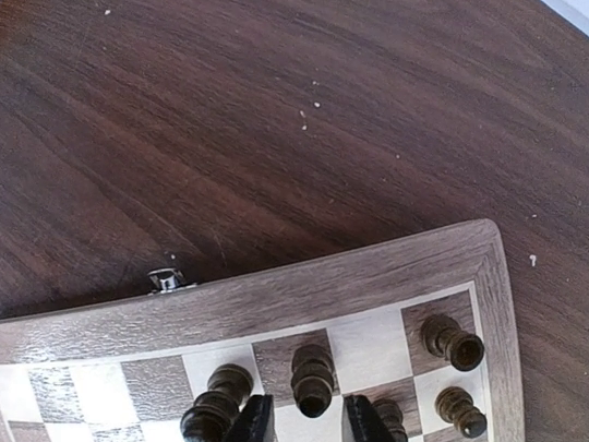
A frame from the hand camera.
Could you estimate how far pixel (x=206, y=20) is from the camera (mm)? Roughly 178 millimeters
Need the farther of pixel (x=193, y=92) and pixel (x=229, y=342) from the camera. Pixel (x=193, y=92)
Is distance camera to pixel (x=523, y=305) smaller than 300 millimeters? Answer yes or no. Yes
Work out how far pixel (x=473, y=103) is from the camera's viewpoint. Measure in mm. Roughly 171 millimeters
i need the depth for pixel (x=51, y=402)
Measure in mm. Roughly 143 millimeters
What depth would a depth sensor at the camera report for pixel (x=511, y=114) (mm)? Roughly 170 millimeters
